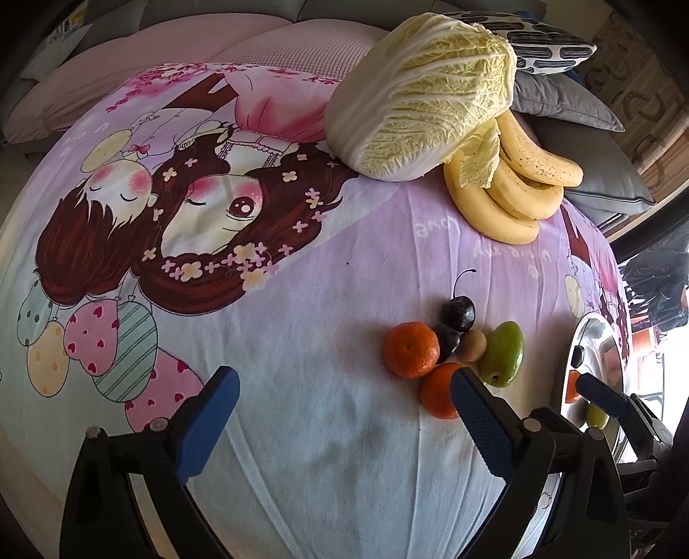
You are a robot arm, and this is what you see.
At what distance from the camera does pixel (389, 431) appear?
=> Estimated at 162 mm.
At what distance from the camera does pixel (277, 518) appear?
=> Estimated at 124 mm.
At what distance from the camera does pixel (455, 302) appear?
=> Estimated at 189 mm.
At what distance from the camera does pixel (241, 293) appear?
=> Estimated at 170 mm.
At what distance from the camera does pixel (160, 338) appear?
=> Estimated at 146 mm.
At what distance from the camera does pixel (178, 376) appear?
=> Estimated at 142 mm.
